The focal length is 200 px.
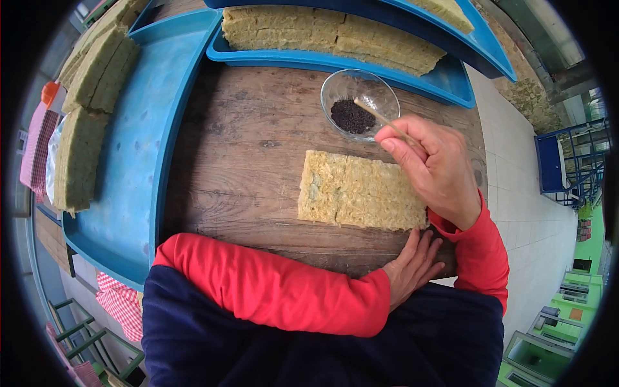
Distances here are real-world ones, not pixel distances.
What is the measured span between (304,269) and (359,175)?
0.11 m

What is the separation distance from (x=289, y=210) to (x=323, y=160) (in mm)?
67

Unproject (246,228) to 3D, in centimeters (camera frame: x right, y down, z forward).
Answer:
(-7.7, 3.7, 21.1)

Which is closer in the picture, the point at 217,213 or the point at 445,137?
the point at 445,137

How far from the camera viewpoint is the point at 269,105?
0.22m

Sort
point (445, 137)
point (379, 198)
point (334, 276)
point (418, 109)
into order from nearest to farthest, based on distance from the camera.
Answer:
point (445, 137)
point (334, 276)
point (379, 198)
point (418, 109)

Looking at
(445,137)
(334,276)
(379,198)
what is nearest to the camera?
(445,137)

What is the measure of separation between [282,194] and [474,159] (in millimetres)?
329

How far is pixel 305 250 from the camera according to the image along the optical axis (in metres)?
0.22

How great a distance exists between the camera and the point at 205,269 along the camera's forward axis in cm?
14.2

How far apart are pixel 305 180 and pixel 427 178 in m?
0.12

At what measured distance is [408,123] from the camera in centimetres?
14.1

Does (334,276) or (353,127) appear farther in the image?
(353,127)

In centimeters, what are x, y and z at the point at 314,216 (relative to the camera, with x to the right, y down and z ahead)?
(0.0, 2.1, 20.1)

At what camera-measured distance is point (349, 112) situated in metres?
0.23

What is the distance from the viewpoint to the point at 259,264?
16.5 cm

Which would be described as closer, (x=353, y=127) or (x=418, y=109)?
(x=353, y=127)

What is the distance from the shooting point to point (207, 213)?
0.675ft

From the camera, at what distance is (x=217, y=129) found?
0.700ft

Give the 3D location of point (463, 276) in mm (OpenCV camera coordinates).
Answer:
(207, 112, 201)

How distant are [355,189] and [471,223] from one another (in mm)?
128

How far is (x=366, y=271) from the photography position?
0.23 m

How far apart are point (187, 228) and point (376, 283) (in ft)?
0.73
